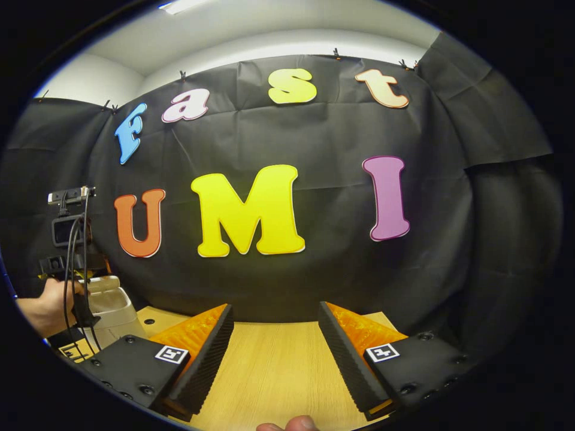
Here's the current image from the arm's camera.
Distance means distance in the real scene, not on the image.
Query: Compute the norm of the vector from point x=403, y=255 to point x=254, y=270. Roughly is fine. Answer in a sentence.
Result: It's about 22 inches.
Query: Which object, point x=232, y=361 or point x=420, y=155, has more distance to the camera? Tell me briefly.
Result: Point x=420, y=155.
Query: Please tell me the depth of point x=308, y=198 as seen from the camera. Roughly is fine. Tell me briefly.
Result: 24 inches, roughly.
